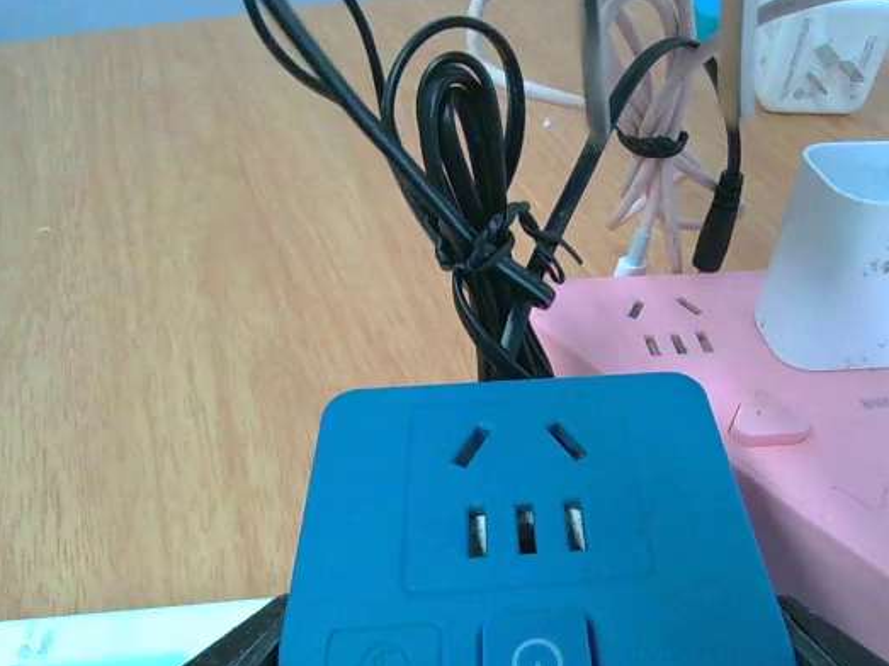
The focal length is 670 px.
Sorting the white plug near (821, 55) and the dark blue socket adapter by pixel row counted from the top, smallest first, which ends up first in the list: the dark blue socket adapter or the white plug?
The white plug.

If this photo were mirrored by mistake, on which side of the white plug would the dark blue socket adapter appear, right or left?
Right.

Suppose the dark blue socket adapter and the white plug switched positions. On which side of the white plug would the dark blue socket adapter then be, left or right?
Right.

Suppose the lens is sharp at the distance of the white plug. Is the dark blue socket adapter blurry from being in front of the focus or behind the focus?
In front of the focus.

